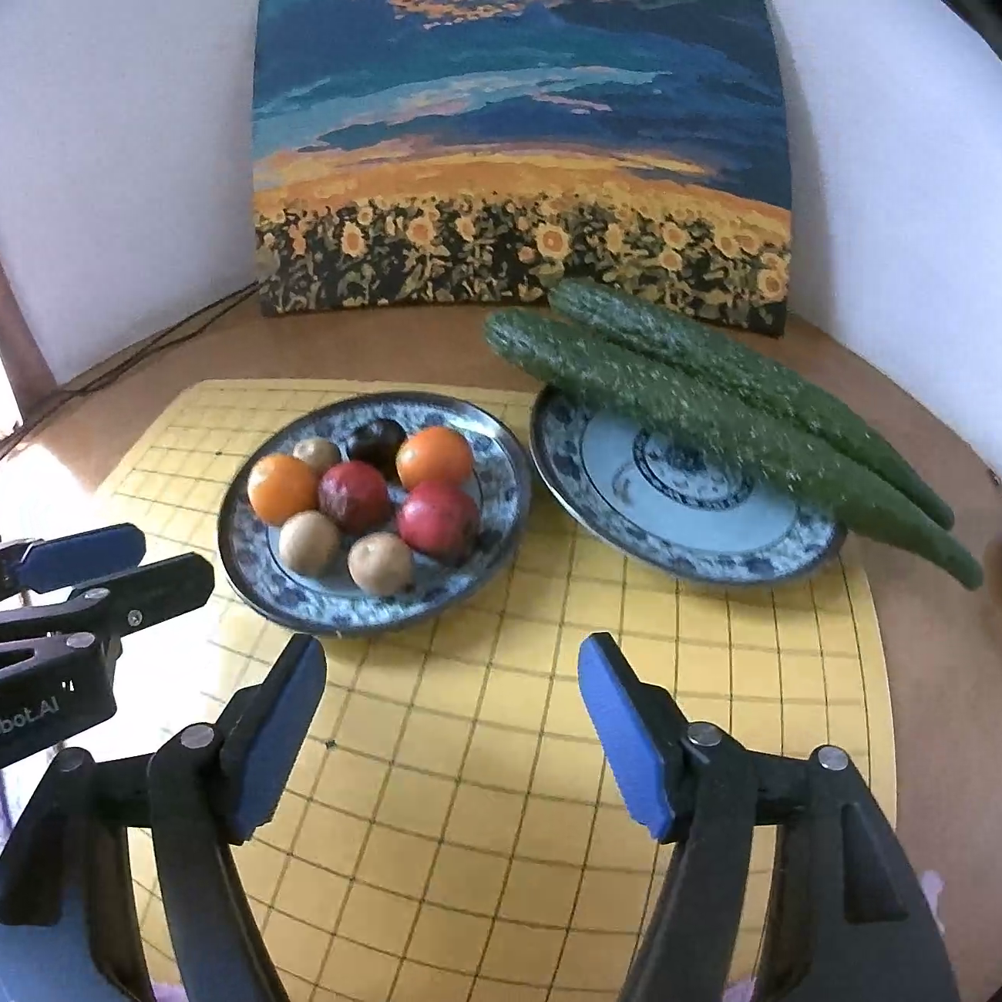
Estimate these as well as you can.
Seen from the camera, does the orange at (434, 454) have to move closer or farther to get over to the sunflower painting? Return JSON.
Answer:
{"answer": "farther"}
Picture-wise, is the orange at (434, 454) up or down from the blue-patterned plate at (322, 606)? Return JSON.
Answer:
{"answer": "up"}
The gripper's maximum opening is 7.1 cm. Is the red apple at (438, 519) narrow enough to go between the fingers? Return JSON.
Answer:
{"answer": true}
To get the blue-patterned plate at (322, 606) to the horizontal middle of the wrist-camera image, which way does it need to be moved sideways? Return JSON.
Answer:
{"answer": "right"}
The sunflower painting is the goal; which way does the red apple move relative to the camera: farther or closer? Return JSON.
Answer:
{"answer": "farther"}
Is the sunflower painting a place that the blue-patterned plate at (322, 606) reaches by moving closer to the camera or farther from the camera? Return JSON.
Answer:
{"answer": "farther"}
Assuming the sunflower painting stays put, should the orange at (434, 454) be carried down or up in the picture to reach it? Return JSON.
Answer:
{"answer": "up"}
The sunflower painting won't move. To reach it, does the red apple go up or down in the image? Return JSON.
Answer:
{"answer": "up"}
